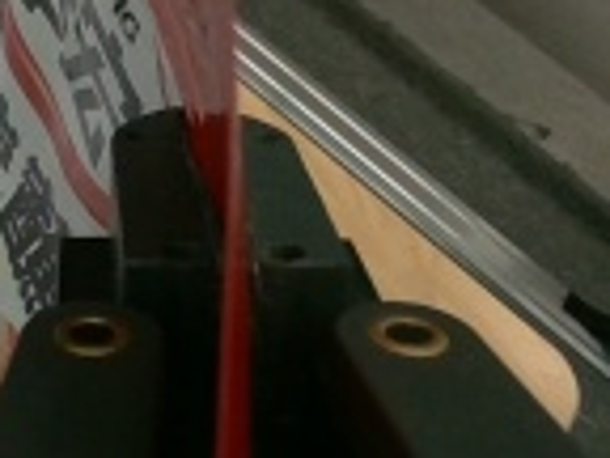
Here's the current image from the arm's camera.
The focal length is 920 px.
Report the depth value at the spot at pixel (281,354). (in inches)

3.2 in

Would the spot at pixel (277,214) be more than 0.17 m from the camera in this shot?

No

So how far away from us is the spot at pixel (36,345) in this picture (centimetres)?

7.0 cm

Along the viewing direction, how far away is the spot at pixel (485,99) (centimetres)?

155.2 cm

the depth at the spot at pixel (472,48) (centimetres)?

160.1 cm

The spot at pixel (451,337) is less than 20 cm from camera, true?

Yes

